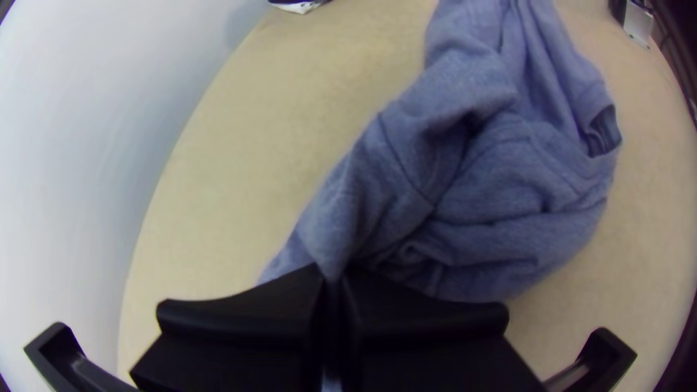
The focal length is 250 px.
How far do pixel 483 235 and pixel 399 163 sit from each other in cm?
4.4

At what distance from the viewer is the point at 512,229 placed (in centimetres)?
7.7

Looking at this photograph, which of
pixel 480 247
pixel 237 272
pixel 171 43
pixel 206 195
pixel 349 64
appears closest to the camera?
pixel 480 247

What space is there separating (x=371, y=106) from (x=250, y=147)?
128mm

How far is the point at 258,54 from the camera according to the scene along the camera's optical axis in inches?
12.89

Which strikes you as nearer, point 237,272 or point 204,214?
point 237,272

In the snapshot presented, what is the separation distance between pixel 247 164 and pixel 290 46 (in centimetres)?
18.4

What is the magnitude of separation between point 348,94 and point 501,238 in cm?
17.5

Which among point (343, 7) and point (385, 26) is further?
point (343, 7)

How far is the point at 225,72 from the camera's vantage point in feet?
1.189

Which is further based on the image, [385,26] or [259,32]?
[259,32]

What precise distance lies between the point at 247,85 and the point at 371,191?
0.285 metres

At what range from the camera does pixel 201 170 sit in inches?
10.80

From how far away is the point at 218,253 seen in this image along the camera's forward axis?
21.1 centimetres

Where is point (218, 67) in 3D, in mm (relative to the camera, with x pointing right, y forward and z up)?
(-263, 485, 314)

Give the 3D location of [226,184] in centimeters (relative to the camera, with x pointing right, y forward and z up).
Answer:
(-10.6, 23.9, 1.6)

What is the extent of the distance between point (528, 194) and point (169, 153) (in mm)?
567

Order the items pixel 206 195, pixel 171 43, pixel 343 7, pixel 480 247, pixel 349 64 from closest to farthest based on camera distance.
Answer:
pixel 480 247, pixel 349 64, pixel 206 195, pixel 343 7, pixel 171 43

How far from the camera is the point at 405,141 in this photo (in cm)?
9.6

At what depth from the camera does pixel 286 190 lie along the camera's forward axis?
0.199 m

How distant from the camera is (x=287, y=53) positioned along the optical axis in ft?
0.936

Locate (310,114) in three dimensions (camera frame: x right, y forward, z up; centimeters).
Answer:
(-1.9, 21.9, 7.9)

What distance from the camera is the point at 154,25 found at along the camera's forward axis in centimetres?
31.8
